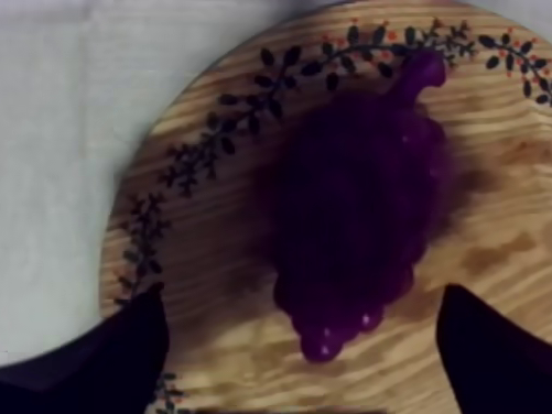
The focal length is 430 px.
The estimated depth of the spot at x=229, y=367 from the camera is 207 millimetres.
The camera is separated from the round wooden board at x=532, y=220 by 190 millimetres.
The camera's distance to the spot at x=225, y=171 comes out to 177 millimetres.
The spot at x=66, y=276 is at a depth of 193 millimetres.
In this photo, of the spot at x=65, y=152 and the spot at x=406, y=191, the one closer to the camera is the spot at x=406, y=191.
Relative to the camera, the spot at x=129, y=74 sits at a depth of 168 millimetres.
